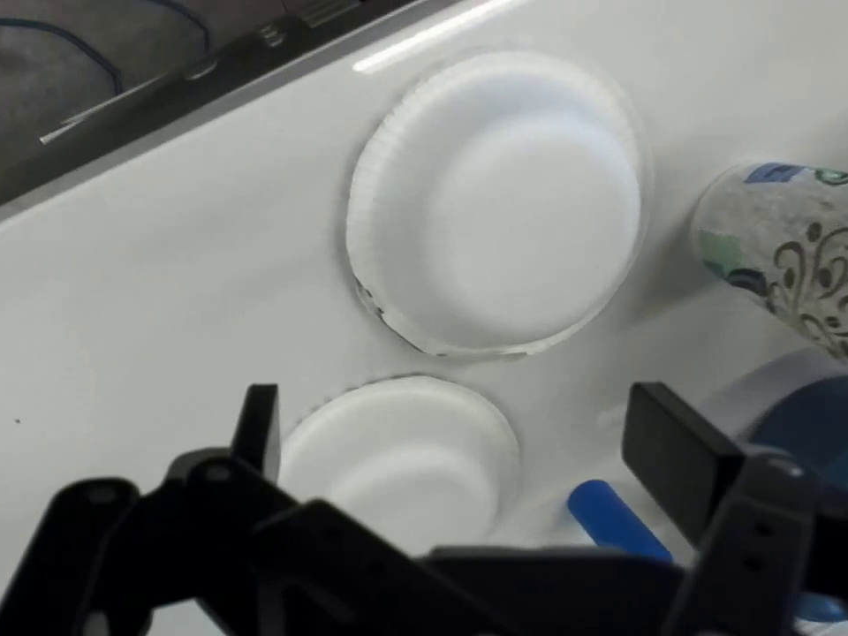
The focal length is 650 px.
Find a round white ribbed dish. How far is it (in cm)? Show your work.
Position in the image: (496, 215)
Endpoints: (498, 51), (498, 352)
Apparent size = 352 - 51 = 301 px
Physical size ≈ 13.8 cm
Depth = focal length × physical size / apparent size = 650 × 13.8 / 301 = 29.8 cm
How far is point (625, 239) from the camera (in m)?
0.291
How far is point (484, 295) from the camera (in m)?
0.290
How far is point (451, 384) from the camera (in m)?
0.353
